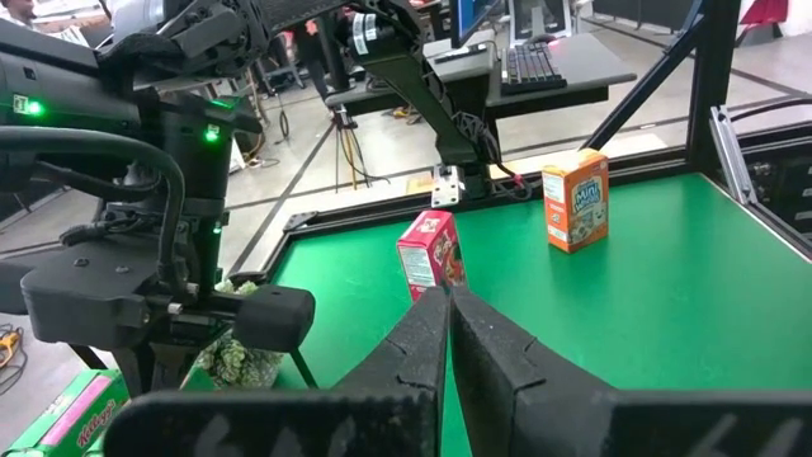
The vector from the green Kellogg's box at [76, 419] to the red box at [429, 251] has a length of 33 centimeters.
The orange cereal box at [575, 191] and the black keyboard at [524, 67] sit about 74 centimeters from each other.
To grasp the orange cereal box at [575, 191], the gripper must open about 8 centimeters.
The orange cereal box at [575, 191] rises 12 centimeters from the table.
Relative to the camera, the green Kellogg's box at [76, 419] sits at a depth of 29 centimeters.
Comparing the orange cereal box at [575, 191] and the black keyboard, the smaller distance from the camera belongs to the orange cereal box.
